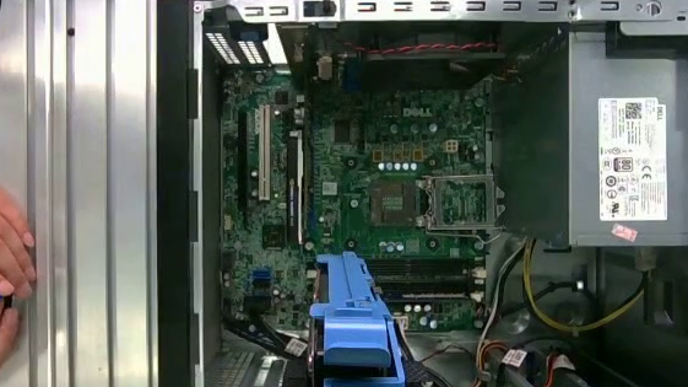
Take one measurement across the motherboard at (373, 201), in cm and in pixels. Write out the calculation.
Actual size ~ 24.4 cm
Endpoints: (223, 199), (493, 203)
Size in pixels = sqrt((493 - 223)**2 + (203 - 199)**2) = 270 px
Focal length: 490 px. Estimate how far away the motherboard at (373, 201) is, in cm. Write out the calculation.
Depth = focal length * actual size / size in pixels = 490 * 24.4 / 270 = 44.3 cm
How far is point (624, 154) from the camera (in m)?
0.305
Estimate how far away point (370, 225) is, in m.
0.448
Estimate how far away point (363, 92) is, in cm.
44.8
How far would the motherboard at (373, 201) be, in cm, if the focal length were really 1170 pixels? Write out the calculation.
Depth = focal length * actual size / size in pixels = 1170 * 24.4 / 270 = 105.7 cm
